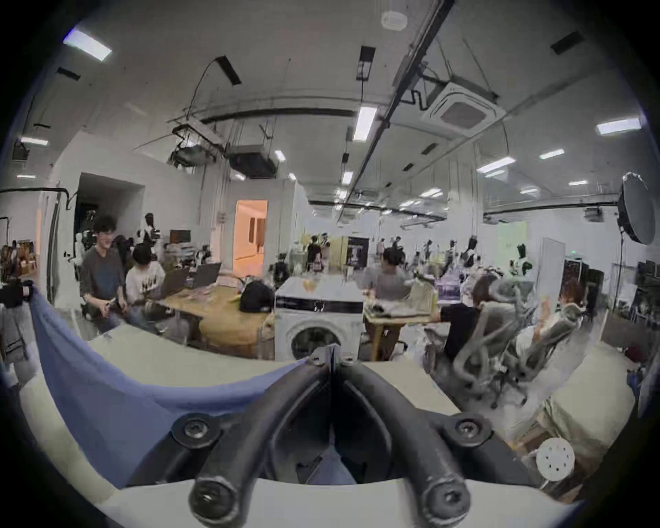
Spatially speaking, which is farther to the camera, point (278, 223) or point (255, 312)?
point (278, 223)

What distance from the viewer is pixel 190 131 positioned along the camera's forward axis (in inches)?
125.79

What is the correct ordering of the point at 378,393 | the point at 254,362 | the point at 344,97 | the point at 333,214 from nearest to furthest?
the point at 378,393 → the point at 254,362 → the point at 344,97 → the point at 333,214

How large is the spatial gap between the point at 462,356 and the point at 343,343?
31.02 inches

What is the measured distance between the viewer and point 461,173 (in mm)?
4487

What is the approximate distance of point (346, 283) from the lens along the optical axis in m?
1.52

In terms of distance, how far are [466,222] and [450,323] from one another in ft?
16.23

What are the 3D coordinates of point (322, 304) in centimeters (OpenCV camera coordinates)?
(-4.4, 25.2, 121.4)

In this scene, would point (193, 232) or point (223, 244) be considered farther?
point (223, 244)

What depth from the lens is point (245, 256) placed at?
5.46 m

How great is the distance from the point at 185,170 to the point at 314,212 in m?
4.38

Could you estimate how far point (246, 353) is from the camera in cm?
122.9

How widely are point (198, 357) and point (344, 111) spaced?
13.160 feet

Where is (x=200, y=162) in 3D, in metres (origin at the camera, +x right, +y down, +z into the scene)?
(-3.709, -2.923, 4.309)

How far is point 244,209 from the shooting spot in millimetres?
5329

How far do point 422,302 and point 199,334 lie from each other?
1.84 meters

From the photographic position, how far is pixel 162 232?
3.69 meters

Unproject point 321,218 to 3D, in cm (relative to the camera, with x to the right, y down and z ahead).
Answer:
(-29.9, -156.1, 657.1)

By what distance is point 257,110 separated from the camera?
9.555 ft

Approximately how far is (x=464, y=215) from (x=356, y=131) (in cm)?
382.1

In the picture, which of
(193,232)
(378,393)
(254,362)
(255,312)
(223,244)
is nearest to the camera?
(378,393)

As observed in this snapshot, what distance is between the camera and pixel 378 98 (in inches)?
94.57

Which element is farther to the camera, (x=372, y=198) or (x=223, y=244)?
(x=372, y=198)
